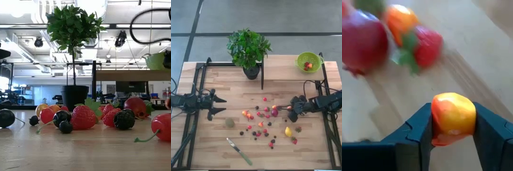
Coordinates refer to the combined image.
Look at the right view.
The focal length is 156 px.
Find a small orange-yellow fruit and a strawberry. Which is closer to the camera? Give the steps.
Small orange-yellow fruit: at (452, 114), depth: about 8.6 cm
Strawberry: at (427, 47), depth: about 12.2 cm
Depths: 8.6 < 12.2
Answer: small orange-yellow fruit
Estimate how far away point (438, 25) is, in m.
0.154
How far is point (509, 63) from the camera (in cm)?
13.3
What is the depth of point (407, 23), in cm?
13.2
